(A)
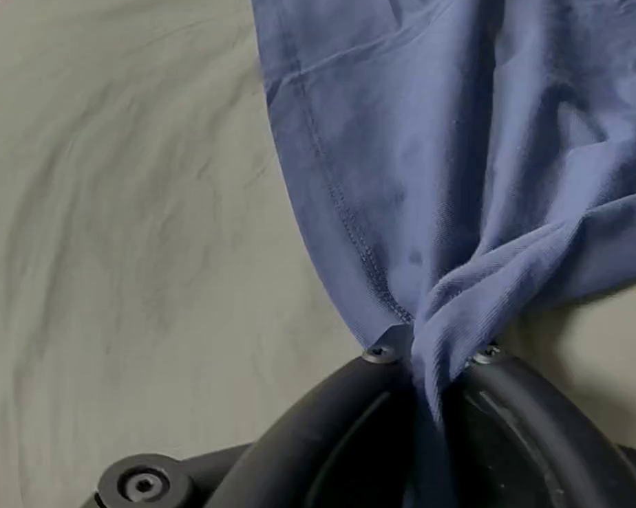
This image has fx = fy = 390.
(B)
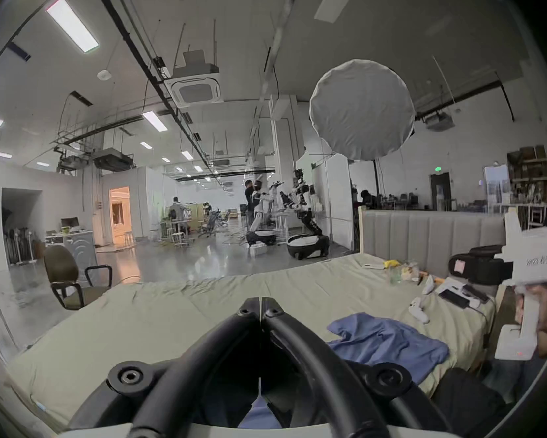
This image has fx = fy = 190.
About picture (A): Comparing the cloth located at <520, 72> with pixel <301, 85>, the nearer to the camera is the cloth located at <520, 72>.
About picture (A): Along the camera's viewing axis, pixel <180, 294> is 6.0 in out.
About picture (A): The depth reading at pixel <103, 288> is 6.4 in.
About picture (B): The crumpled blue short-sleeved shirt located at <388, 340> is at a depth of 18.0 in.
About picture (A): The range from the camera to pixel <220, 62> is 8.1 in.
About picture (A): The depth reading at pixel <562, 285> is 4.2 in.
